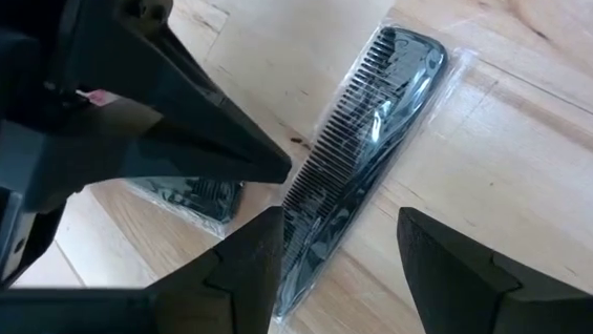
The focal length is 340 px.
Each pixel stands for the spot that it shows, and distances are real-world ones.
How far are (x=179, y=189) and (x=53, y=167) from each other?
76mm

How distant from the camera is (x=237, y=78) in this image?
0.538 feet

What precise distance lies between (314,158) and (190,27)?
0.101 m

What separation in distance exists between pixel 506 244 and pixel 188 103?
0.114 metres

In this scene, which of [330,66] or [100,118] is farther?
[330,66]

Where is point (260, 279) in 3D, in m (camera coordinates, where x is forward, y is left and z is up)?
(0.078, 0.008, -0.026)

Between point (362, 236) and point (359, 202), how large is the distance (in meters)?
0.013

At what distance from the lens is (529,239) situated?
0.351ft

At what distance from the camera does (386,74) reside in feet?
0.430

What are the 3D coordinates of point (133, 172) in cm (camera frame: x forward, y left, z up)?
(11.5, 5.4, -0.2)

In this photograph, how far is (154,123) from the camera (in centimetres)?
12.2

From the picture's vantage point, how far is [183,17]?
0.600ft

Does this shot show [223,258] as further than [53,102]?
No

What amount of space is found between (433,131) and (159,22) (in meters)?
0.106

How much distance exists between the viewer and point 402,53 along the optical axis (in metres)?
0.129

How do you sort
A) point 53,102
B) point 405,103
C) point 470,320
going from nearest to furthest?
point 470,320, point 53,102, point 405,103

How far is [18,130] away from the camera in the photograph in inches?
3.78

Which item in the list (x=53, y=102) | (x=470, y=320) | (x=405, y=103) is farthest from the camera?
(x=405, y=103)

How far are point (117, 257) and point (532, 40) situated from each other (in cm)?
22.1

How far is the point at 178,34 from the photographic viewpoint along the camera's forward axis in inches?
7.22

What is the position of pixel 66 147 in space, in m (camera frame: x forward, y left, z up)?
(0.100, 0.066, 0.006)

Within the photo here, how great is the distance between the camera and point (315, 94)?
14.5cm
